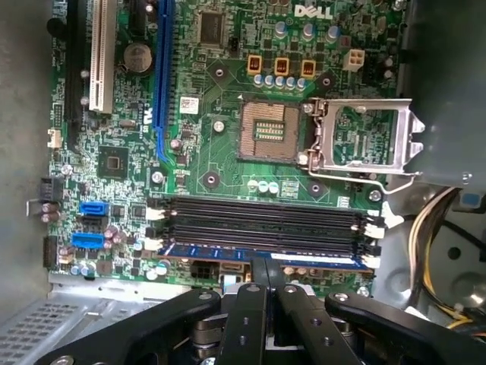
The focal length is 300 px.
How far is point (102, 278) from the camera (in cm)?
23.4
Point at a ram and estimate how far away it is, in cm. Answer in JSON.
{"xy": [228, 251], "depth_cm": 20.5}
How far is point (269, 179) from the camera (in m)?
0.215
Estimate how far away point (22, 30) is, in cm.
18.8
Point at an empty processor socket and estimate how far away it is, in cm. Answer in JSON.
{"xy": [267, 131], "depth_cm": 21.1}
